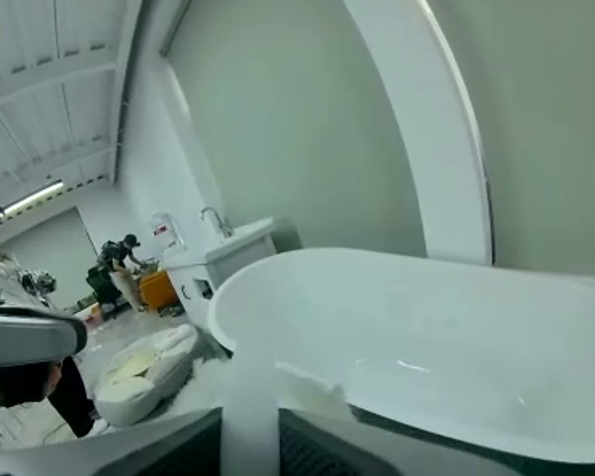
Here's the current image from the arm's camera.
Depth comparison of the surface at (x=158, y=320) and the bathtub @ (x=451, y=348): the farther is the surface at (x=158, y=320).
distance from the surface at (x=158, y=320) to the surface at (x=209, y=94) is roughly 8.7 ft
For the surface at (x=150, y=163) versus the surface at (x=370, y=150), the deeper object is the surface at (x=150, y=163).
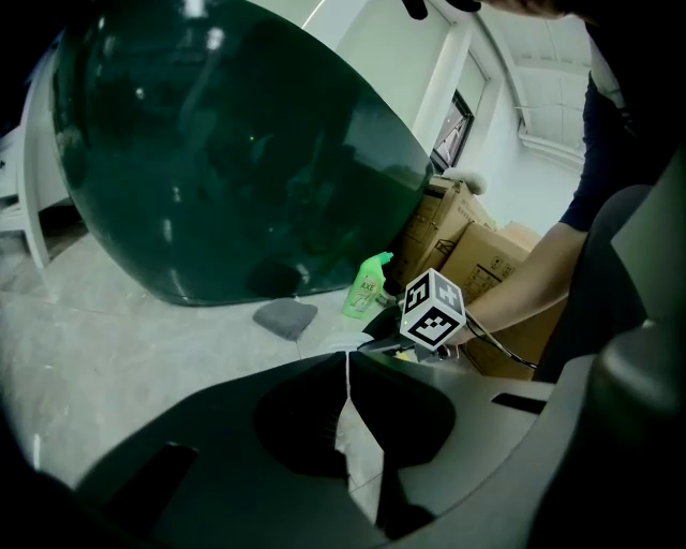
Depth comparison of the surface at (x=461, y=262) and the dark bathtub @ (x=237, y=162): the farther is the surface at (x=461, y=262).
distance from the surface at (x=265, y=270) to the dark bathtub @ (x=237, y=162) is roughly 0.8 ft
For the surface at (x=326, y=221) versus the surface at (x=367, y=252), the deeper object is the surface at (x=367, y=252).
